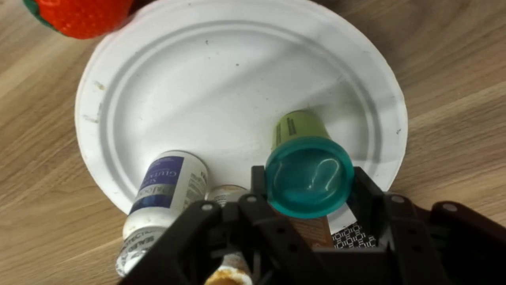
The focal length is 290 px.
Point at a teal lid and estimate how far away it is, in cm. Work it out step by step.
Location: (310, 176)
Endpoints: (309, 136), (309, 217)
Apparent size = 217 - 136 = 81 px
Actual size ≈ 4.6 cm
Depth = focal length × actual size / apparent size = 290 × 4.6 / 81 = 16.5 cm
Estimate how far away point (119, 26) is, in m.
0.150
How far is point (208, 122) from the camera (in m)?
0.203
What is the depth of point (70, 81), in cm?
19.0
